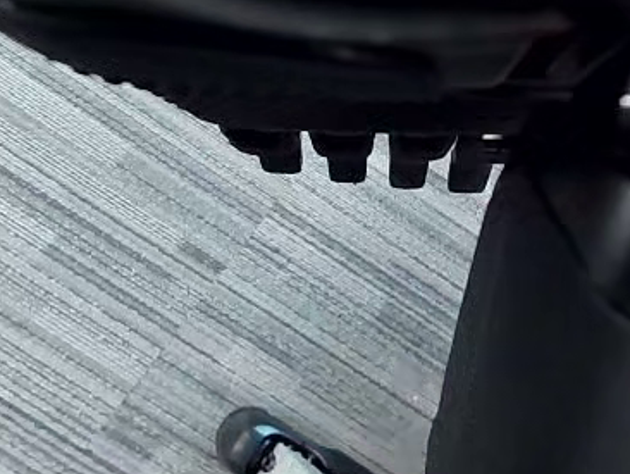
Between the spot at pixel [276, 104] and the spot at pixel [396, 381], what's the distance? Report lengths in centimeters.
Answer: 50.0 centimeters
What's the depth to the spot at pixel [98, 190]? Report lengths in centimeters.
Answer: 56.0 centimeters
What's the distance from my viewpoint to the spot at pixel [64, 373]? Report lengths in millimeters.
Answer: 528 millimeters
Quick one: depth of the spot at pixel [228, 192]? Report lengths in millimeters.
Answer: 566 millimeters
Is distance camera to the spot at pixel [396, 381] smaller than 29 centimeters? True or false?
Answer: False
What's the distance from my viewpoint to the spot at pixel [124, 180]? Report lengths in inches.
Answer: 22.2 inches
